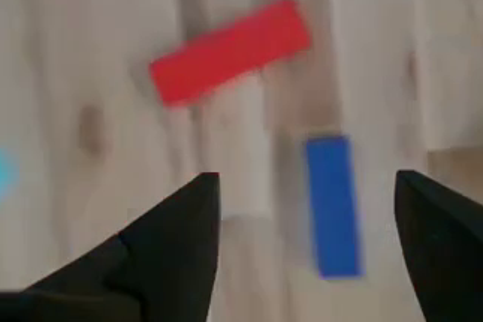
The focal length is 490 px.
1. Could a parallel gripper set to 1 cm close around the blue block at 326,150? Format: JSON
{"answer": false}
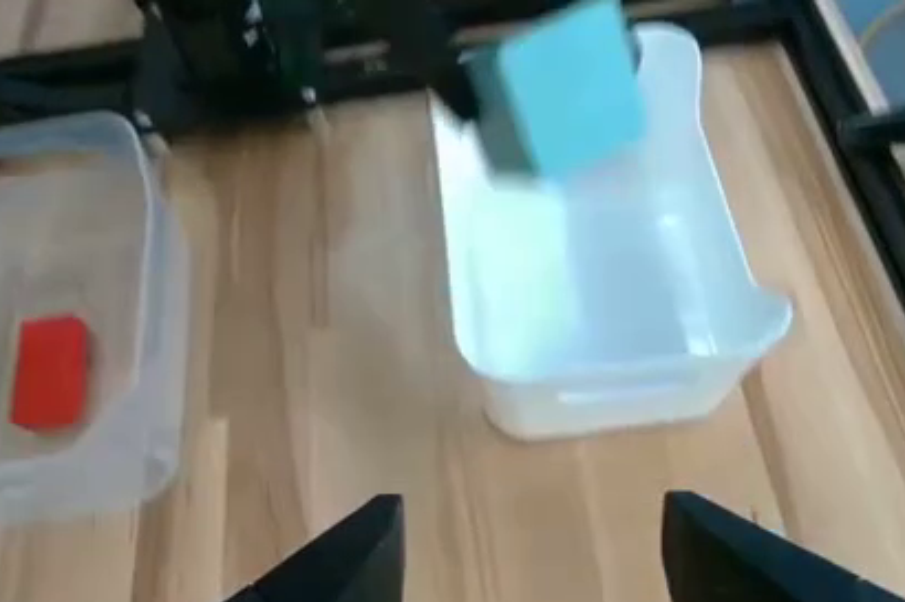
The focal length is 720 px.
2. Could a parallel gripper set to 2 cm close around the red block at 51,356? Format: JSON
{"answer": false}
